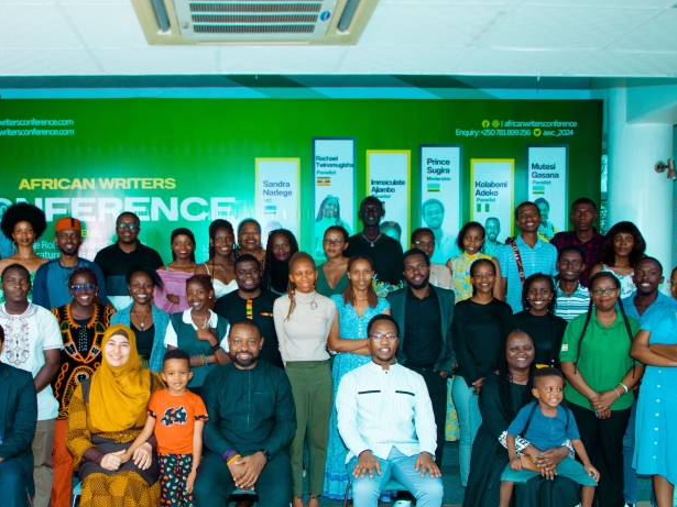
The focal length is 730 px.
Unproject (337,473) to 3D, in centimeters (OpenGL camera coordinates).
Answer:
(-1, -140, -458)

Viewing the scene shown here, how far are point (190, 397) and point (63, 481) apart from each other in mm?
1155

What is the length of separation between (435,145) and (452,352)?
2962 millimetres

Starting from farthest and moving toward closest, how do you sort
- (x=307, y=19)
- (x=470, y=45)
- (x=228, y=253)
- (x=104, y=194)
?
(x=104, y=194)
(x=228, y=253)
(x=470, y=45)
(x=307, y=19)

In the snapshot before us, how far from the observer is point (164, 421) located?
3.82m

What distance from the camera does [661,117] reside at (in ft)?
22.8

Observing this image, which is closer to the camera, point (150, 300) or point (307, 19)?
point (307, 19)

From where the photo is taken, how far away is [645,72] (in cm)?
516

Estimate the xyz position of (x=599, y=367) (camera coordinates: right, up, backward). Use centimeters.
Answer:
(161, -72, -469)

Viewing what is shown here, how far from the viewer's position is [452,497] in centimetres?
519

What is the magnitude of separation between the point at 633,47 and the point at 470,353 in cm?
208

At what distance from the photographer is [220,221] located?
5639 mm

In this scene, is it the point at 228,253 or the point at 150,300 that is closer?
the point at 150,300

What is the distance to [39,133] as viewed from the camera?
686 centimetres

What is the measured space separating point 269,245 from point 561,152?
3359 mm

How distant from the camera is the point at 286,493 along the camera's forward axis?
373cm

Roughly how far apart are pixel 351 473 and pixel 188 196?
388 centimetres

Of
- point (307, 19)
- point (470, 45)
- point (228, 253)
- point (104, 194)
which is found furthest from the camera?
point (104, 194)

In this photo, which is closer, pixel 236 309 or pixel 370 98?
pixel 236 309

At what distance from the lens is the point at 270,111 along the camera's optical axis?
716 centimetres

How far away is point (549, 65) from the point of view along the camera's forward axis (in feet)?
16.3

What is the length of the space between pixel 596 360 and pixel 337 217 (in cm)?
315

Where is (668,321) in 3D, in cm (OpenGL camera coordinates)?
(195, -41, -454)
